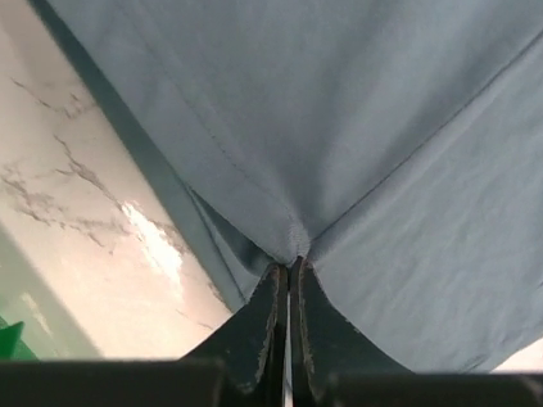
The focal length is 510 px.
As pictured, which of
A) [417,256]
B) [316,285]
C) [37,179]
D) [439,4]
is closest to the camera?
[316,285]

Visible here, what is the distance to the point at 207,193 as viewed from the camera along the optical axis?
211mm

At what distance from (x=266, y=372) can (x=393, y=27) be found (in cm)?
17.7

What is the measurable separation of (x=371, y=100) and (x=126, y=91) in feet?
0.336

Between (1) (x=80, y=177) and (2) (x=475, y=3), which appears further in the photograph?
(2) (x=475, y=3)

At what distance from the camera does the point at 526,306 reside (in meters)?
0.304

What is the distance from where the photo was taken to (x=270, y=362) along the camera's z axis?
8.0 cm

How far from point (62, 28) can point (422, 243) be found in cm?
19.0

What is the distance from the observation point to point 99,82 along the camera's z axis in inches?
7.27

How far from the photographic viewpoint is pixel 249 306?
0.106 metres

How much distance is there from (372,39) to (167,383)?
0.199 metres

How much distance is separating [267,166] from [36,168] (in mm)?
90

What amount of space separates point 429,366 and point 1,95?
262 mm

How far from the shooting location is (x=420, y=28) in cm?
21.3

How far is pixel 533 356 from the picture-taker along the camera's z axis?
0.327m

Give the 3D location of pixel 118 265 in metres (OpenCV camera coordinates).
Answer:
(-0.064, 0.026, 0.214)

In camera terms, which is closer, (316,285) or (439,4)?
(316,285)

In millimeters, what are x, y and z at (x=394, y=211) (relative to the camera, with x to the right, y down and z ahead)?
(61, 4, 246)

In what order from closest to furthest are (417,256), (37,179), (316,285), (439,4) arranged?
(316,285) → (37,179) → (439,4) → (417,256)

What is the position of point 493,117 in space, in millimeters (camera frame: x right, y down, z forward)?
(109, -42, 242)

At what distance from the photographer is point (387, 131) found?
228 millimetres

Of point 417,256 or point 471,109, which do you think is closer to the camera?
point 471,109

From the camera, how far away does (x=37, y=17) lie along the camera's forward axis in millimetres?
171
